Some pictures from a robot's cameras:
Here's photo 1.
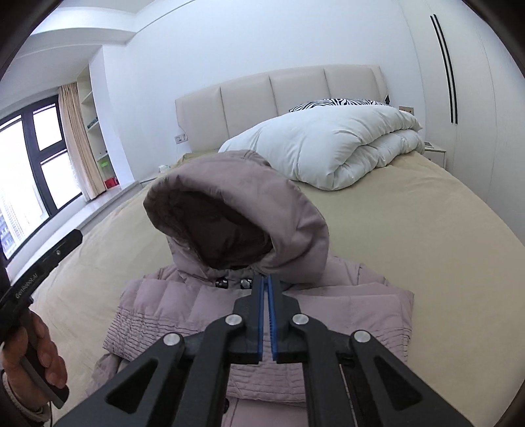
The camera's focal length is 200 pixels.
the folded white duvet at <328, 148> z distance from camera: 1.8 ft
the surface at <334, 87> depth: 4.2 ft
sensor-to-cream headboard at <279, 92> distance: 4.5 ft
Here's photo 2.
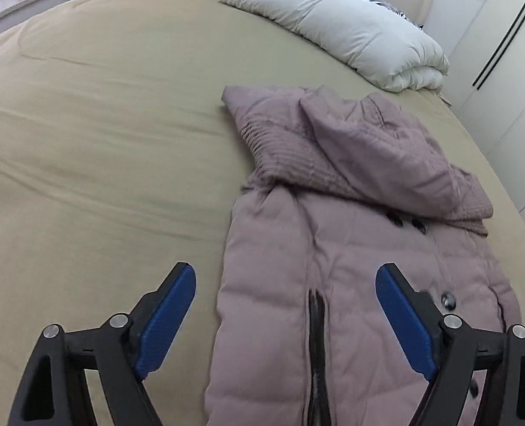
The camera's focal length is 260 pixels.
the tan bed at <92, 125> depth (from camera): 1.0 ft
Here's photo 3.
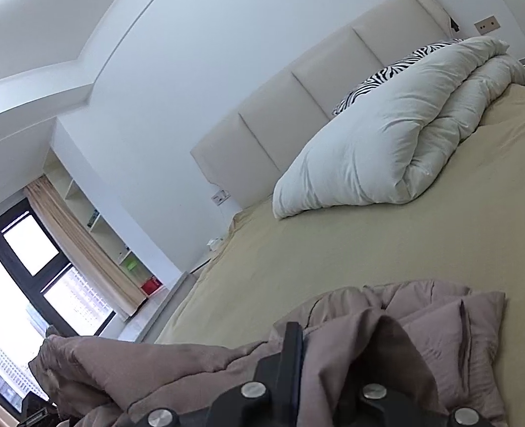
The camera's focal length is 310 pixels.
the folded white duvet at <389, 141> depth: 2.2 ft
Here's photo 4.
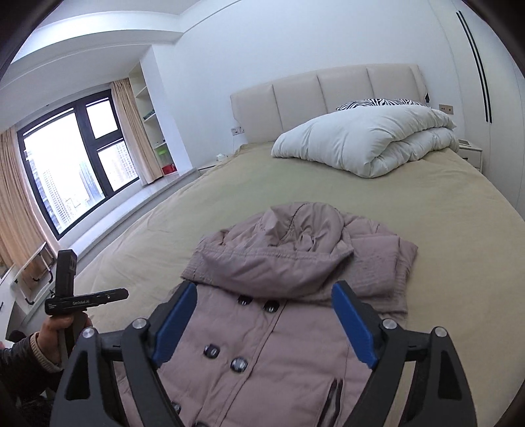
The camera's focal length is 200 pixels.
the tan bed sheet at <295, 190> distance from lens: 2.5 ft
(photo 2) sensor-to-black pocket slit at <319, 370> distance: 0.6 ft
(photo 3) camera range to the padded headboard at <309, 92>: 5.7 ft
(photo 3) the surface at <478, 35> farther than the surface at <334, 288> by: 2.3 ft
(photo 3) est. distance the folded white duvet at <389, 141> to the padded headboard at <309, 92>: 4.0 ft
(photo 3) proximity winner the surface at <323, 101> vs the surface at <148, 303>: the surface at <323, 101>
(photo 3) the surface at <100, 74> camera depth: 7.2 ft
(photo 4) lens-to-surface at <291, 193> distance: 2.5 ft
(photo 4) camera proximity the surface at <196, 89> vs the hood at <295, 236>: the hood at <295, 236>
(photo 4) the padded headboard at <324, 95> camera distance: 4.7 ft
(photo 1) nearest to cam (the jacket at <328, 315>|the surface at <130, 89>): the jacket at <328, 315>
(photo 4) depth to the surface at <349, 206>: 1.8 ft
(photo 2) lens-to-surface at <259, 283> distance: 0.7 ft
